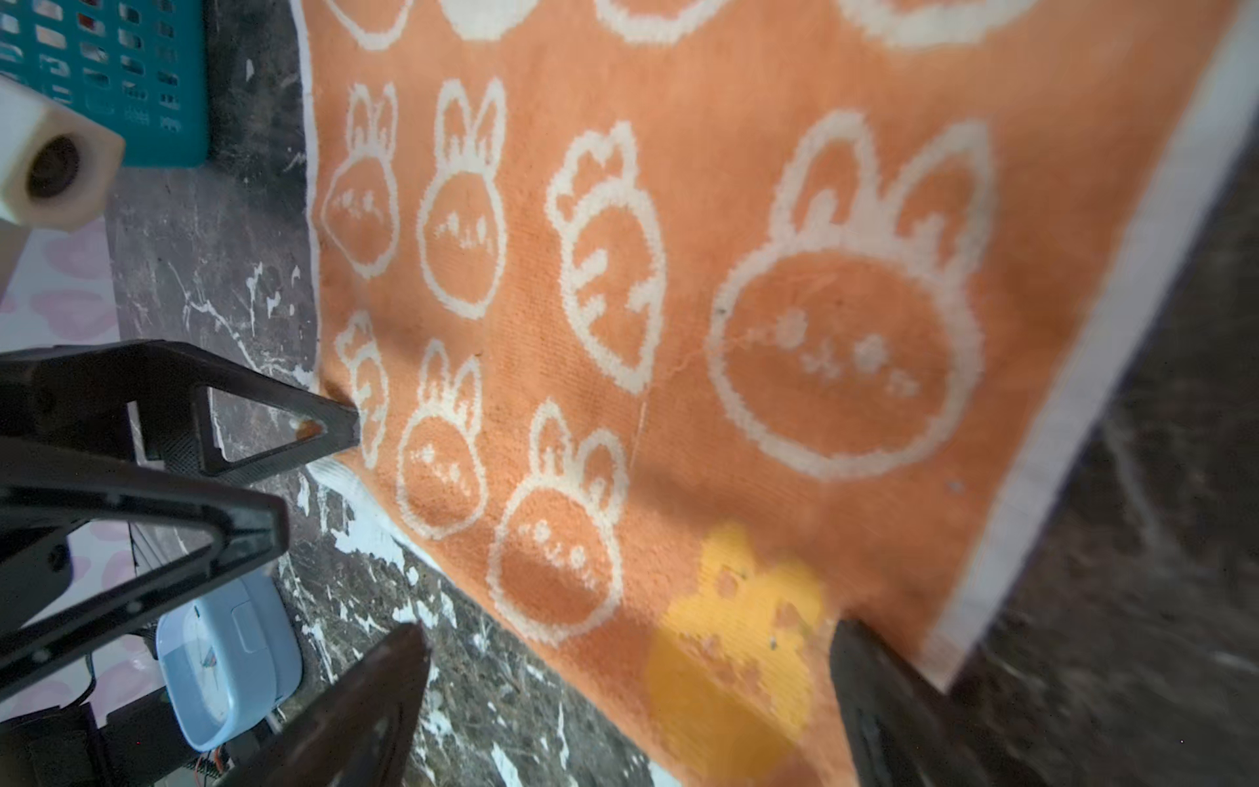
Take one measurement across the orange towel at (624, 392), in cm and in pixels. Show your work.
Real size ~ 25.9 cm
Opposite edges: (330, 392), (1106, 392)
Size in pixels = 1106 - 330 = 776 px
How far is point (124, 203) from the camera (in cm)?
38.6
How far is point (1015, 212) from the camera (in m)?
0.076
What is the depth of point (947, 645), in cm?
8.9
